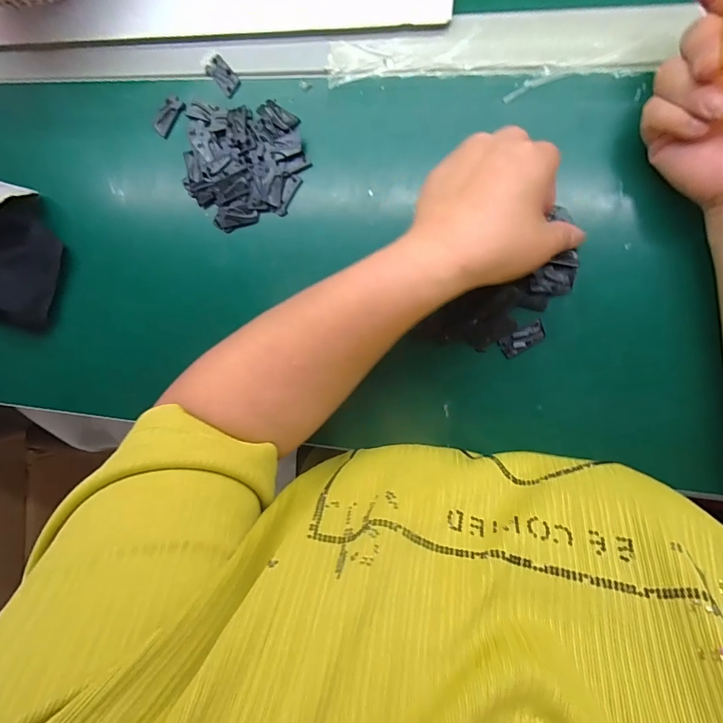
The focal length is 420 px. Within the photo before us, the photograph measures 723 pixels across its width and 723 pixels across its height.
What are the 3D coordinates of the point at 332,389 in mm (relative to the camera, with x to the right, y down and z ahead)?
(-19, 18, 276)

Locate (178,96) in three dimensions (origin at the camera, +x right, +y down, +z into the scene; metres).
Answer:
(-0.157, -0.227, 0.360)

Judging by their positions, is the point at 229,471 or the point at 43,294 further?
the point at 43,294

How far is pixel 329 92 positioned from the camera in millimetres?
341

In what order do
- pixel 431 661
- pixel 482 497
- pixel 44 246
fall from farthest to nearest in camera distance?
1. pixel 44 246
2. pixel 482 497
3. pixel 431 661

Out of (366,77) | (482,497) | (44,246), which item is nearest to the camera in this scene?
(482,497)

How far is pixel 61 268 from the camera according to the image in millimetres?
376

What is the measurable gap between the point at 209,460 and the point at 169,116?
30.4 centimetres

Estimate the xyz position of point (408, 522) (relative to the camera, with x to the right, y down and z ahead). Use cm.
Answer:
(2.3, 7.7, 20.4)

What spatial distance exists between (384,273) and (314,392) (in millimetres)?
86

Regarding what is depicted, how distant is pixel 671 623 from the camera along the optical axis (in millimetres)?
176

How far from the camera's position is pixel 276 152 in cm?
34.2

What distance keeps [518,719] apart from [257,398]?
7.45 inches

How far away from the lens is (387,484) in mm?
224

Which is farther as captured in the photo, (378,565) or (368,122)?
(368,122)

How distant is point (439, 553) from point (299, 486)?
0.113m

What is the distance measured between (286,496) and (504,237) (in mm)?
205

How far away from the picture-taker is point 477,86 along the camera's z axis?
1.062 ft

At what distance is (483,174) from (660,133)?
0.133 m

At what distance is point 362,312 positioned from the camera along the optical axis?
25.3 cm

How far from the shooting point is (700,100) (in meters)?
0.250

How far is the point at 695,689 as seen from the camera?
16.0cm

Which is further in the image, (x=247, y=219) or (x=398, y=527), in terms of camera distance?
(x=247, y=219)
